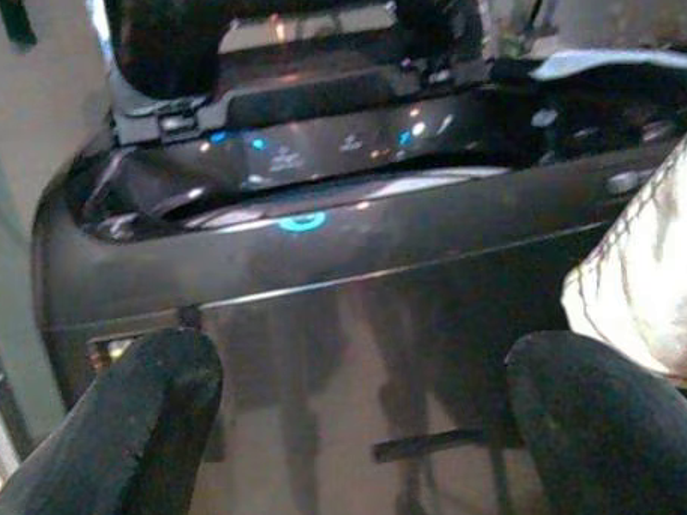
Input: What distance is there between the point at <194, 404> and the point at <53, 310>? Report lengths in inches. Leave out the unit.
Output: 11.9
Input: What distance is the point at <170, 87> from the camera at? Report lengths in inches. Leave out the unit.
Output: 25.7
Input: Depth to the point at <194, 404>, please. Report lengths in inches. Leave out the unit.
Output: 3.2
